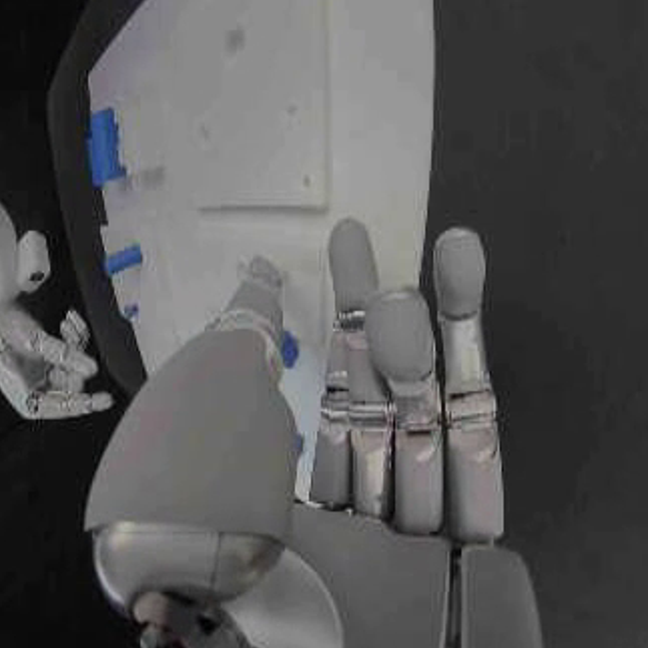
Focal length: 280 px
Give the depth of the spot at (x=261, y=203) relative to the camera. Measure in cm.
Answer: 13.9 centimetres.
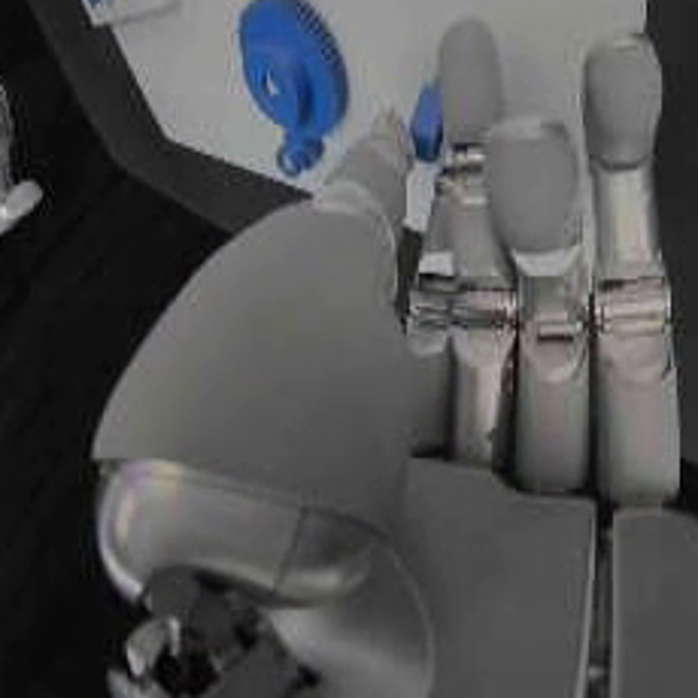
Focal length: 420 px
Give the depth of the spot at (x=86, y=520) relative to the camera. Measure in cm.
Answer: 64.6 centimetres.
